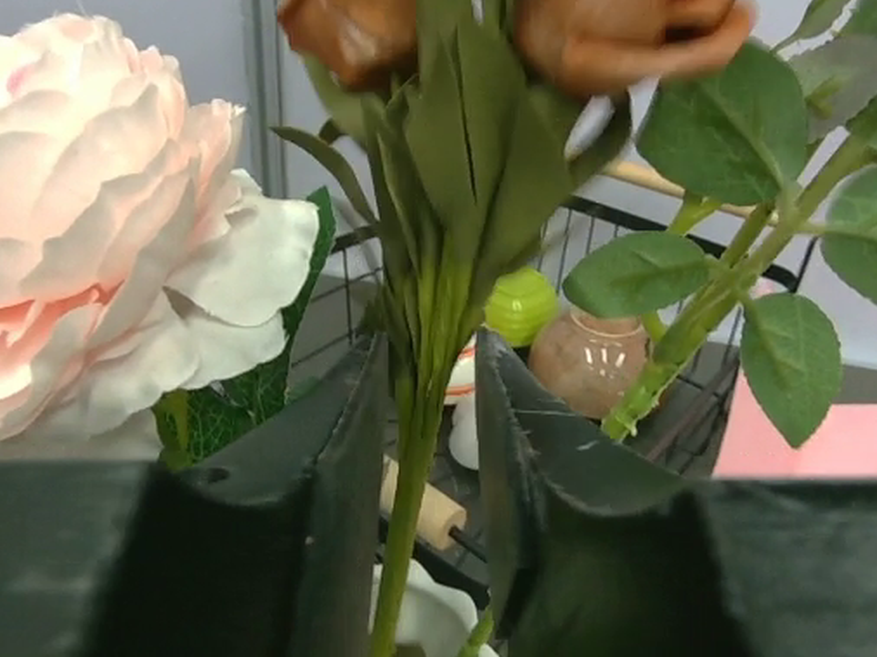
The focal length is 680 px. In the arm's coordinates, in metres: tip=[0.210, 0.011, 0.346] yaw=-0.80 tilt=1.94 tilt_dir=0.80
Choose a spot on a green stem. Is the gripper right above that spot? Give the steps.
Green stem: pixel (475, 640)
Going straight down, the gripper lands at: (429, 346)
Gap right in the picture: about 0.019 m
Gap up in the picture: about -0.009 m
Picture right, in the arm's axes = (cos(yaw), sin(yaw)) = (cos(-0.80), sin(-0.80)) = (0.697, -0.717)
Picture up, in the arm's axes = (-sin(yaw), cos(yaw)) = (0.717, 0.697)
Move = gap right * picture right + gap up * picture up = 0.019 * (0.697, -0.717) + (-0.009) * (0.717, 0.697) = (0.007, -0.020) m
Target = tip + move = (0.210, 0.011) + (0.007, -0.020) = (0.217, -0.009) m
Distance to move = sqrt(0.007^2 + (-0.020)^2) = 0.021 m
Lined up (within 0.02 m)? 0.021 >= 0.02, so no
